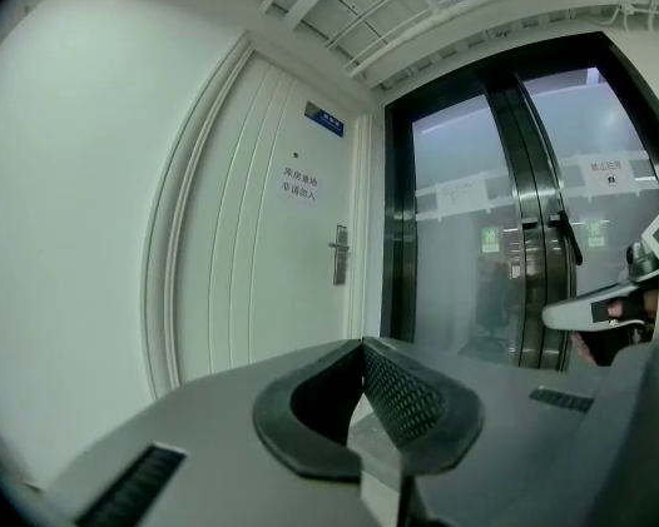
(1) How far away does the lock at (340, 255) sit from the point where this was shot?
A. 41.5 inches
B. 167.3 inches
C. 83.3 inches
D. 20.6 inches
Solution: A. 41.5 inches
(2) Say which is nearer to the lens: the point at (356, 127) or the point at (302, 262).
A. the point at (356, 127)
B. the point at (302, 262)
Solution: B. the point at (302, 262)
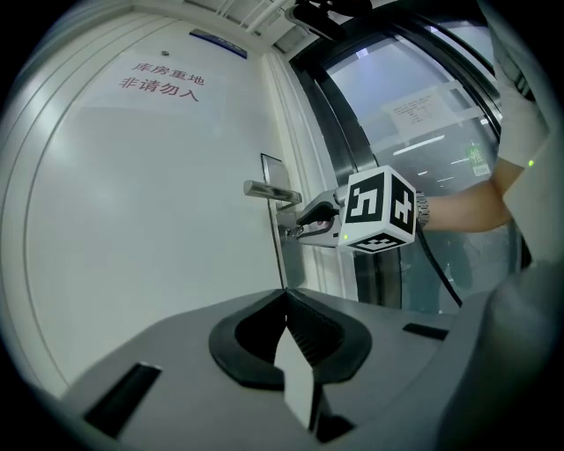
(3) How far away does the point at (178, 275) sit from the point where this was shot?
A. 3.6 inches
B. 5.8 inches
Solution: B. 5.8 inches
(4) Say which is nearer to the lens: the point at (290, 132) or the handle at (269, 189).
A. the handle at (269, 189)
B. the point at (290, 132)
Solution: A. the handle at (269, 189)
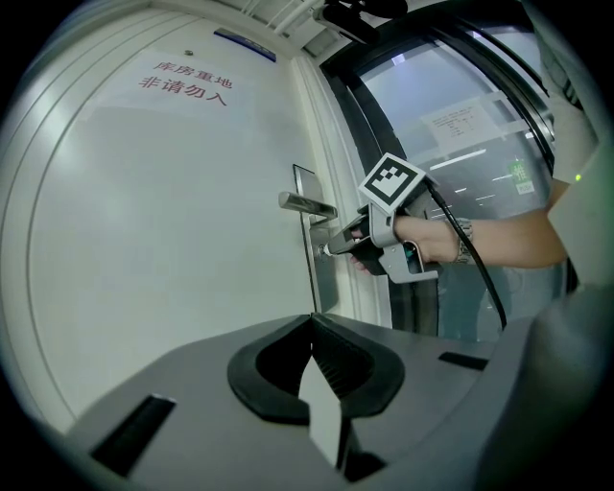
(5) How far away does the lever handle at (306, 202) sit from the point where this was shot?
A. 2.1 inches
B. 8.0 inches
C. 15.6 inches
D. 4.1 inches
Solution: B. 8.0 inches
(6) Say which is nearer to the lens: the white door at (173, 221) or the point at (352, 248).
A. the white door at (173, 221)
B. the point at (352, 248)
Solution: A. the white door at (173, 221)
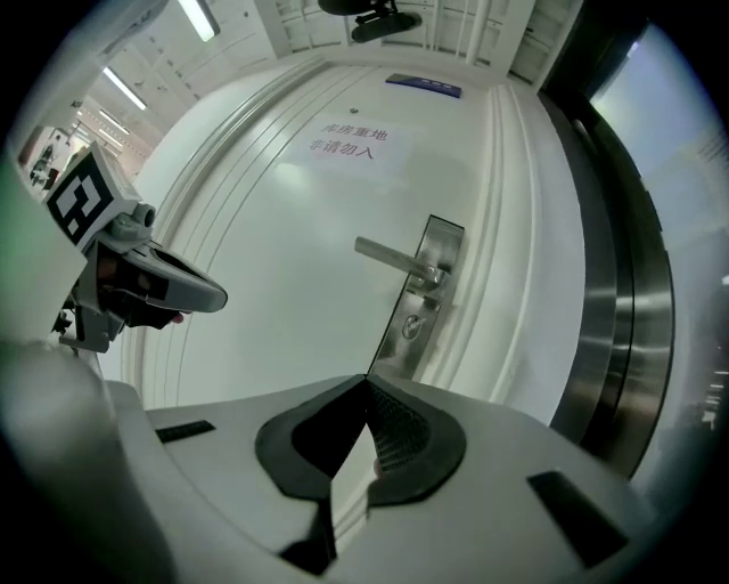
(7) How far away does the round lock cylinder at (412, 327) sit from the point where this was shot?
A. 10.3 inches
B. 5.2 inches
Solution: A. 10.3 inches
